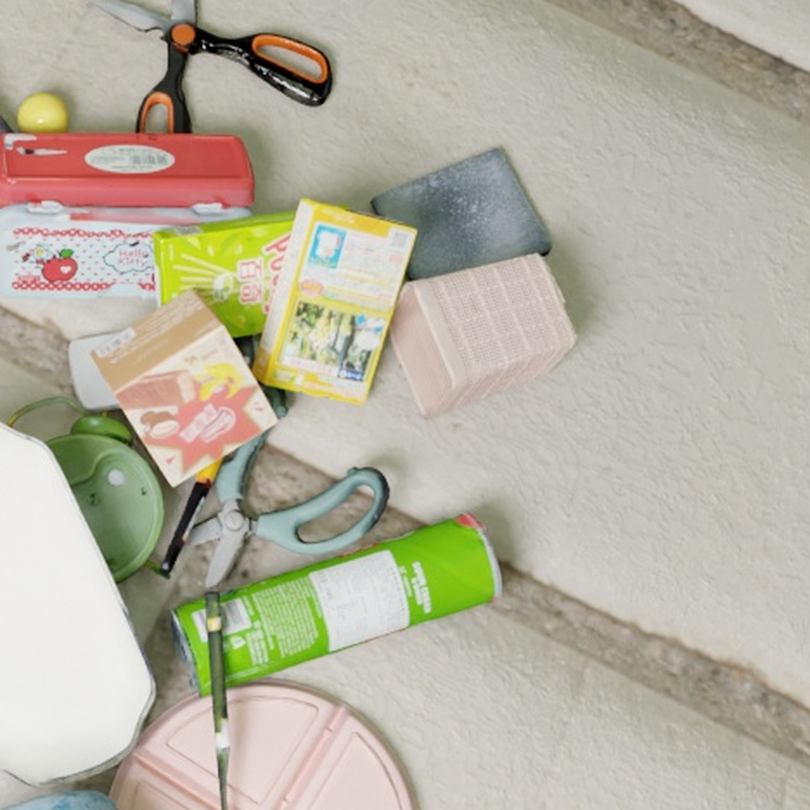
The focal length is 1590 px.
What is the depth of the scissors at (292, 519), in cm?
117.9
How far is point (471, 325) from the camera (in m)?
1.161
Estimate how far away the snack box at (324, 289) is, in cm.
118.6
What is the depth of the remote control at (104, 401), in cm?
121.8
